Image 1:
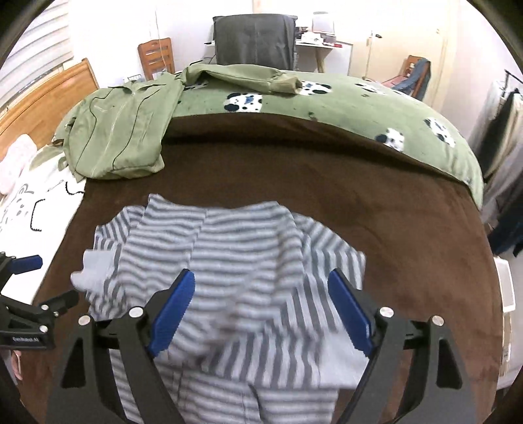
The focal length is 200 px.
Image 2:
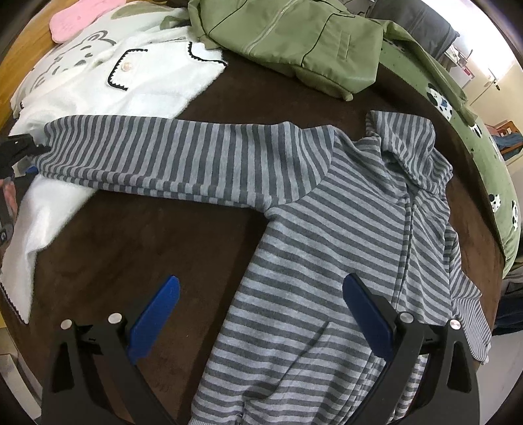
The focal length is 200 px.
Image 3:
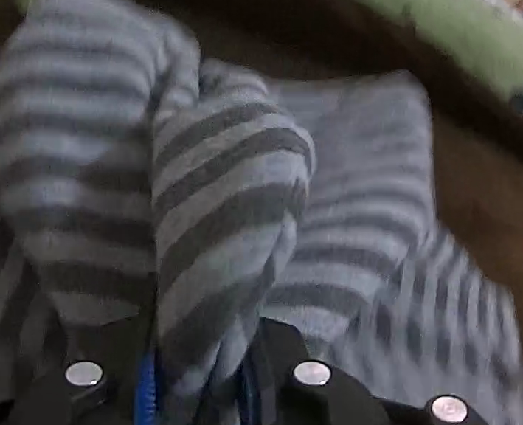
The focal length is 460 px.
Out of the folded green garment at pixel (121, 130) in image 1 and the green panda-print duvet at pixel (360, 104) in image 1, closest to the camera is the green panda-print duvet.
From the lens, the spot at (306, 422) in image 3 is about 77 mm away.
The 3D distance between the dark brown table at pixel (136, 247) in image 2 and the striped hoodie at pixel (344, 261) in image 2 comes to 263 mm.
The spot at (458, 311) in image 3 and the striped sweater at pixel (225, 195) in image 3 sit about 238 mm from each other.
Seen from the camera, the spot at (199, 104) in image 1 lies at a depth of 455 mm.
